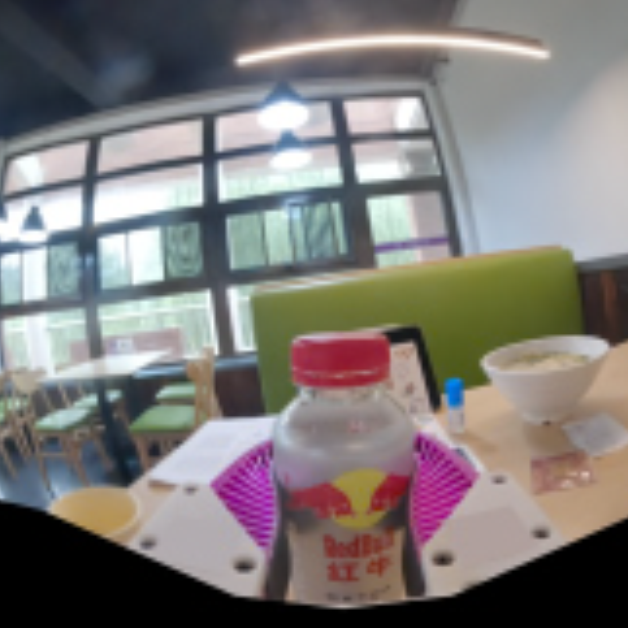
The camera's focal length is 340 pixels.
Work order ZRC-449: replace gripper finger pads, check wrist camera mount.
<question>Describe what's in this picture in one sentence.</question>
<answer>A gripper holds a red-capped drink bottle in a restaurant with wooden tables, a green bench seat, a white bowl of food and large windows behind.</answer>
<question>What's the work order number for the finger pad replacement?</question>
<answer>ZRC-449</answer>
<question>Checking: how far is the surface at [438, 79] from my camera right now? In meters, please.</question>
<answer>2.45</answer>
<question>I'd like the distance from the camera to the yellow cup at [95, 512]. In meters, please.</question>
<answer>0.23</answer>
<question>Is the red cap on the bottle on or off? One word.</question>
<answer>On</answer>
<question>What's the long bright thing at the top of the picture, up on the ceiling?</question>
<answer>a linear light</answer>
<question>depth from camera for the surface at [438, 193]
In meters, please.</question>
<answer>3.17</answer>
